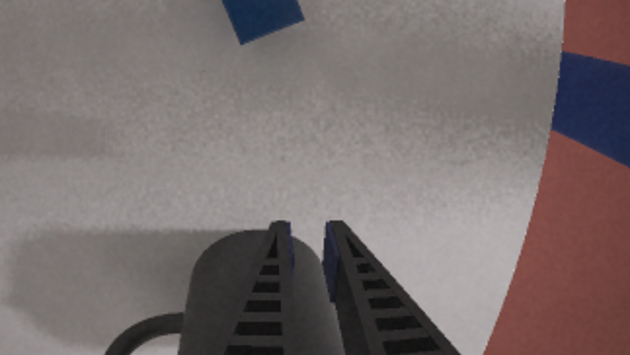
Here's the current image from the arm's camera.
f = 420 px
I need the depth offset of the spot at (137, 155) relative to the mug located at (205, 320), please. Answer: ~2.9 centimeters
Does the gap between the lens and the spot at (235, 233) exceed 37 centimeters? Return a boolean. Answer: false
Distance of the cube located at (260, 0) from the lens? Answer: ~13.0 centimeters
How far off is the spot at (510, 318) from whoever took this picture? Answer: ~147.6 centimeters
How far away does the spot at (490, 26) sit from the point where this was shot? Answer: ~17.1 centimeters
How far does the camera sit from the spot at (215, 289)? Answer: ~15.2 centimeters
